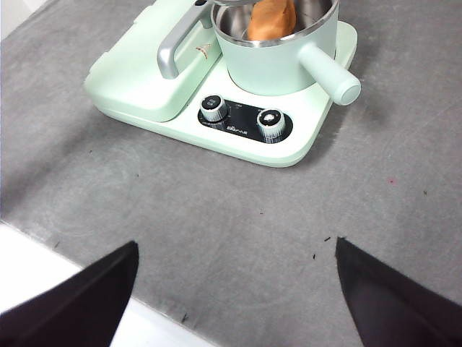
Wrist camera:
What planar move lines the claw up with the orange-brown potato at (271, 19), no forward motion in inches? 1.6 right / 4.0 up
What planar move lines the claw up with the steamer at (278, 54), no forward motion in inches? 1.9 right / 2.5 up
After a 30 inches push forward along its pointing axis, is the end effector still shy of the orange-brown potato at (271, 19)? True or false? False
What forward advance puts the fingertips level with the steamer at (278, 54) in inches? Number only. 11.6
